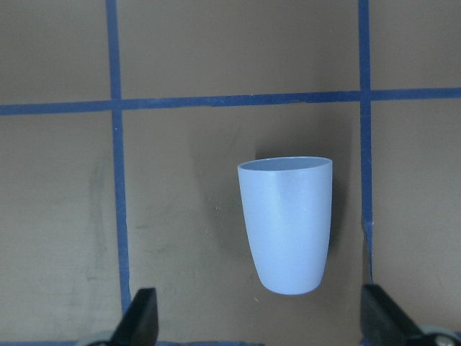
Quick one: is the cup located at column 285, row 191 under 0.1m wide? True or false? Answer: True
What's the camera depth reading for the cup located at column 285, row 191? (Unit: m) Answer: ~0.252m
